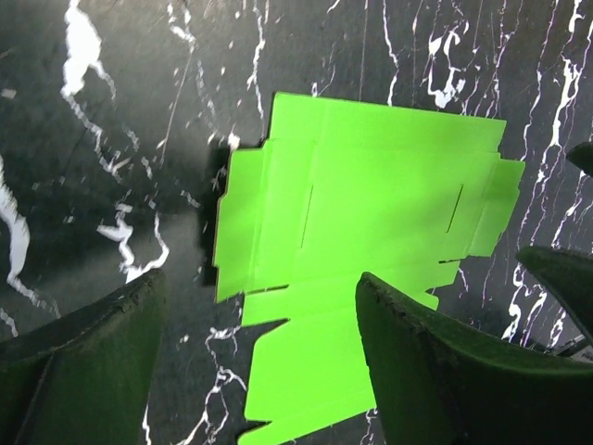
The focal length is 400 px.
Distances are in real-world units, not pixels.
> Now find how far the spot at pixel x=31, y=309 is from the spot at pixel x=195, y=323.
approximately 7.5 centimeters
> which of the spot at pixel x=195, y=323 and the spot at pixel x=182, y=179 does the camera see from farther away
the spot at pixel x=195, y=323
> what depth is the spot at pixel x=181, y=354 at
approximately 20.4 centimeters
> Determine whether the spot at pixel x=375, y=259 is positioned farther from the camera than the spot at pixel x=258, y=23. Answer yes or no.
yes
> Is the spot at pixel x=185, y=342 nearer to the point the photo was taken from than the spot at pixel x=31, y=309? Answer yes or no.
no
